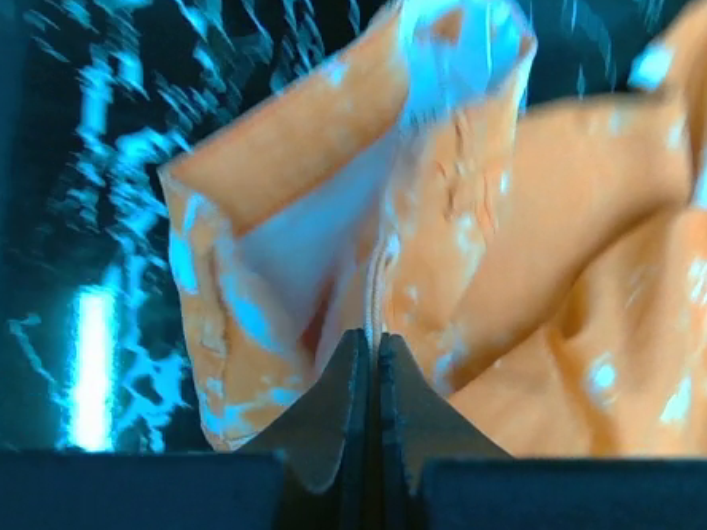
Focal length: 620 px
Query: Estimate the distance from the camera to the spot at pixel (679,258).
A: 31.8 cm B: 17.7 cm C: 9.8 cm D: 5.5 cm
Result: A: 31.8 cm
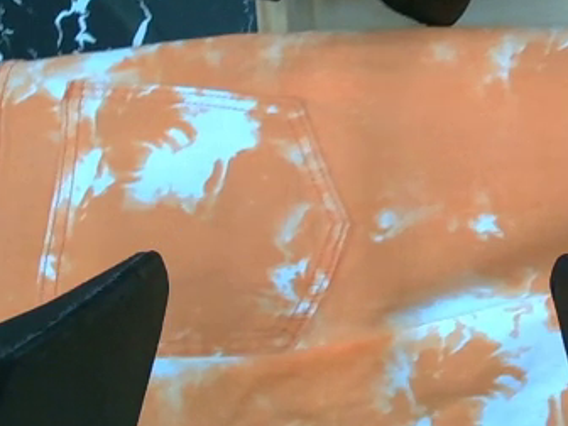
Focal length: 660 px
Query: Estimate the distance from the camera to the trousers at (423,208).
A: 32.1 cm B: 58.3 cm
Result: A: 32.1 cm
